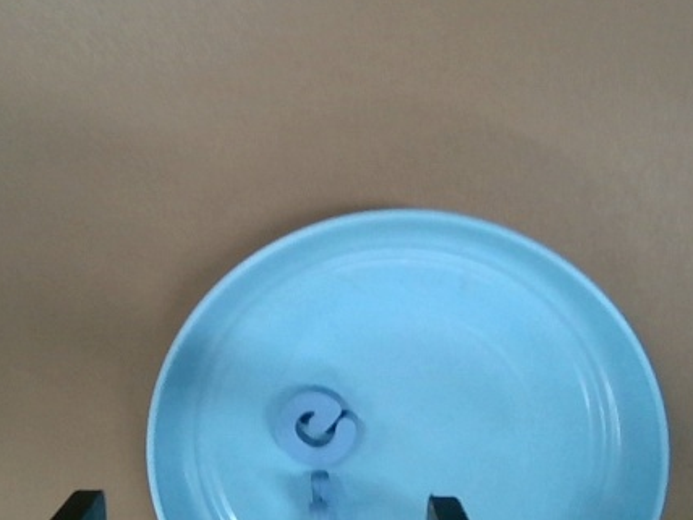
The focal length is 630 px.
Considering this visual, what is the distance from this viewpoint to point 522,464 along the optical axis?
25.5cm

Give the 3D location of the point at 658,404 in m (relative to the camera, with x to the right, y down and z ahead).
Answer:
(0.113, 0.052, 0.231)

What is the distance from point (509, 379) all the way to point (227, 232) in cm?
12.7

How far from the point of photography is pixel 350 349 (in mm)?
251

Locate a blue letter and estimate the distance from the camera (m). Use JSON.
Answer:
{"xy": [318, 428], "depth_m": 0.250}

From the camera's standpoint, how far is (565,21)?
24.0cm

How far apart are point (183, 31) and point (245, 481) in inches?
7.24

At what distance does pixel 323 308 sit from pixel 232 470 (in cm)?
8.0

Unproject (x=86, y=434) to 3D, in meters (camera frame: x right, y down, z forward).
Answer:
(-0.114, 0.077, 0.265)

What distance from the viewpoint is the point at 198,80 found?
0.245 metres

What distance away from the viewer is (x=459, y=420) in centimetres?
25.4

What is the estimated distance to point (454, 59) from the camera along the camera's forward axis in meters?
0.242

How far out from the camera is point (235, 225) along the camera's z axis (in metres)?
0.252

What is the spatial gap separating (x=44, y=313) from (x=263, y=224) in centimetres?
10.2

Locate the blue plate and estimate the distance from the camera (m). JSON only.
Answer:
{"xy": [527, 319], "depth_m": 0.245}

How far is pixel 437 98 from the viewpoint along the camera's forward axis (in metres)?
0.244
